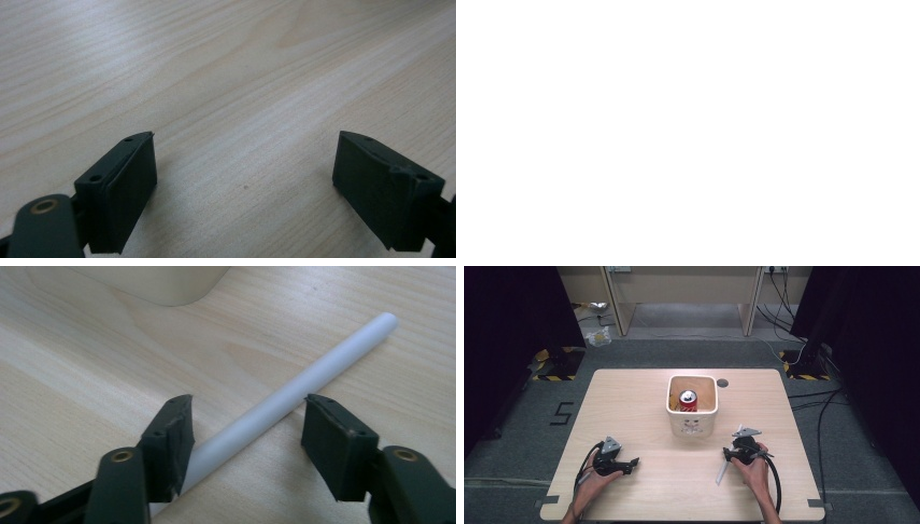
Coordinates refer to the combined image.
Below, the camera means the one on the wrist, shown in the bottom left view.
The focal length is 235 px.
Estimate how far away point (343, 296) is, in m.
0.14
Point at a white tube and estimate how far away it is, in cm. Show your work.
Location: (301, 383)
Edges: (278, 391), (293, 410)
Size in pixels = √((293 - 278)² + (410 - 391)²) = 24 px
Actual size ≈ 1.2 cm
Depth = focal length · actual size / size in pixels = 235 · 1.2 / 24 = 11.8 cm
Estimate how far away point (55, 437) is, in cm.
11.0
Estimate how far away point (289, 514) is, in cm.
9.7
